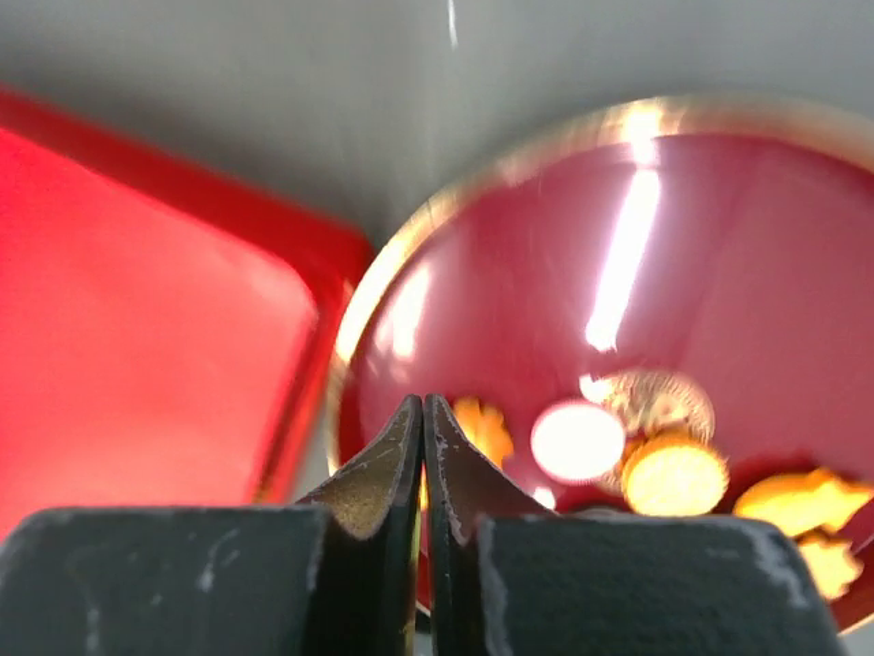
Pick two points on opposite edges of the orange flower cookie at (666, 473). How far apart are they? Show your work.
Real span ≈ 4.8 cm
Endpoints: (623, 473), (727, 473)
Span in pixels = 727 - 623 = 104 px
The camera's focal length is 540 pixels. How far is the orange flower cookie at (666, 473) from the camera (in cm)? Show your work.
Distance = focal length × real span / span in pixels = 540 × 4.8 / 104 = 24.9 cm
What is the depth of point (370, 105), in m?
0.220
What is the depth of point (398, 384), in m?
0.265
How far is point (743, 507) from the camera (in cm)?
26.2
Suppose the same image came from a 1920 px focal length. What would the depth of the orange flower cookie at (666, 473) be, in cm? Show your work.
Distance = focal length × real span / span in pixels = 1920 × 4.8 / 104 = 88.6 cm
